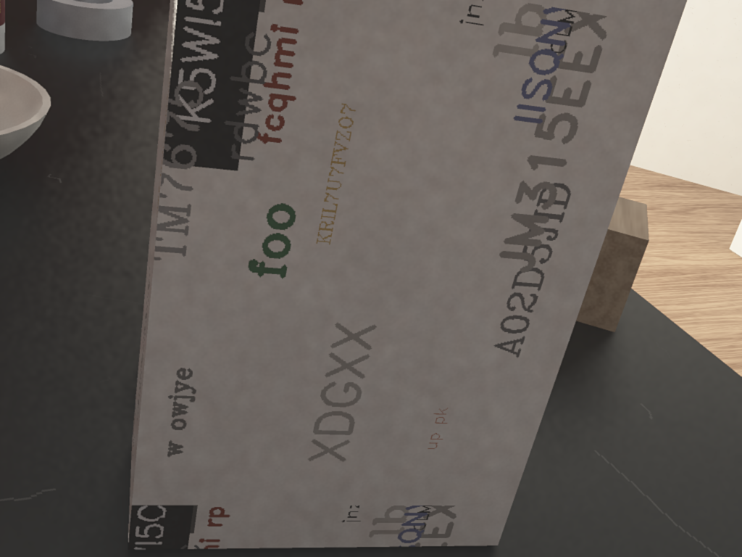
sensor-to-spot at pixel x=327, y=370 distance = 18.2 centimetres
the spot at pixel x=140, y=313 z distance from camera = 28.0 centimetres
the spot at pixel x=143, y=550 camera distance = 19.6 centimetres
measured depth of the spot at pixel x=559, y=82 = 16.1 centimetres
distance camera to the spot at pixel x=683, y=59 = 267.6 centimetres
